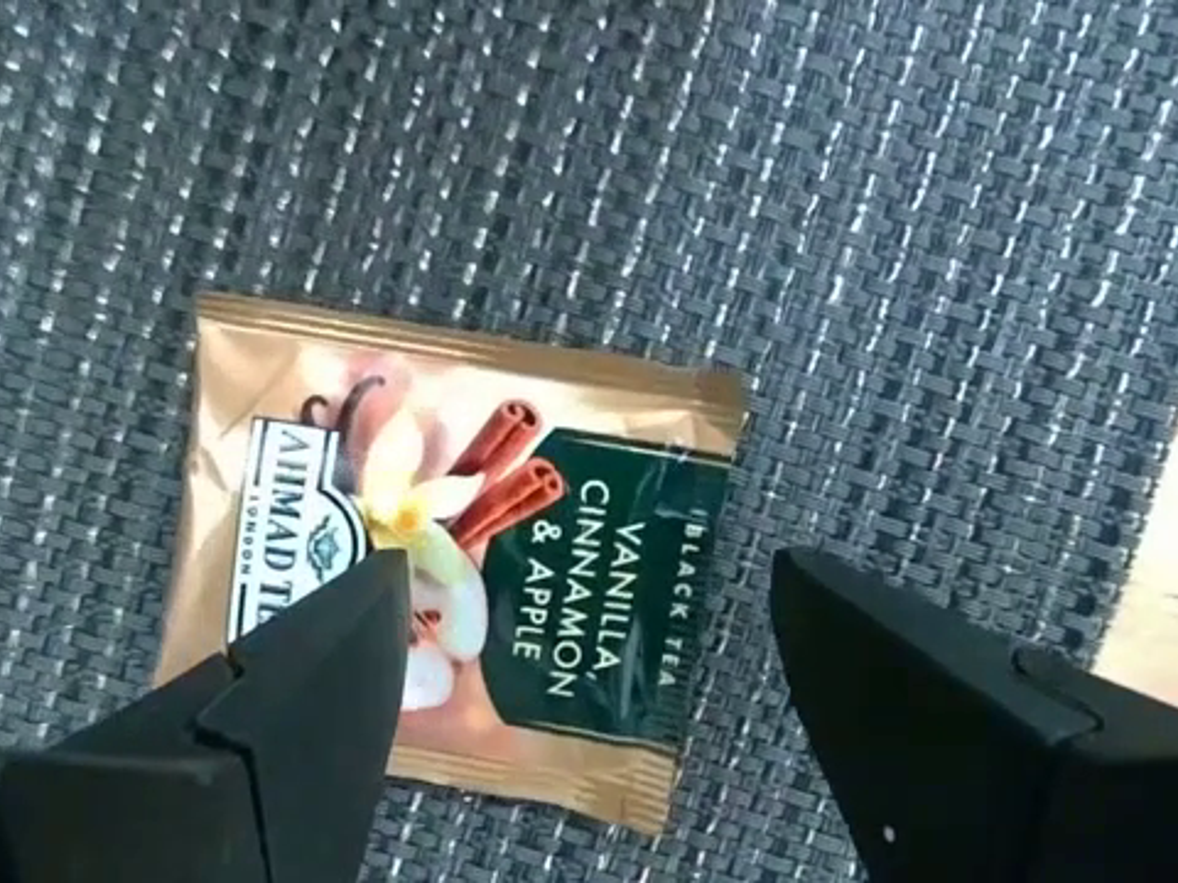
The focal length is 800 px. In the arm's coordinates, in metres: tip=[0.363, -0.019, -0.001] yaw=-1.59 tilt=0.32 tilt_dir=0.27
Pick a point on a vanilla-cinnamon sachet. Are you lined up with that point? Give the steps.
Vanilla-cinnamon sachet: pixel (445, 570)
Going straight down, the gripper lands at: (604, 567)
Offset right in the image ≈ -0.023 m
Offset up in the image ≈ 0.000 m
Image right, in the arm's axes = (cos(yaw), sin(yaw)) = (cos(-1.59), sin(-1.59)) = (-0.019, -1.000)
Image up, in the arm's axes = (-sin(yaw), cos(yaw)) = (1.000, -0.019)
Move = offset right × image right + offset up × image up = -0.023 × (-0.019, -1.000) + 0.000 × (1.000, -0.019) = (0.000, 0.023) m
New position = tip + move = (0.363, -0.019) + (0.000, 0.023) = (0.363, 0.004) m
Length of the move = √(0.000² + 0.023²) = 0.023 m
Lined up (within 0.02 m)? 0.023 ≥ 0.02, so no
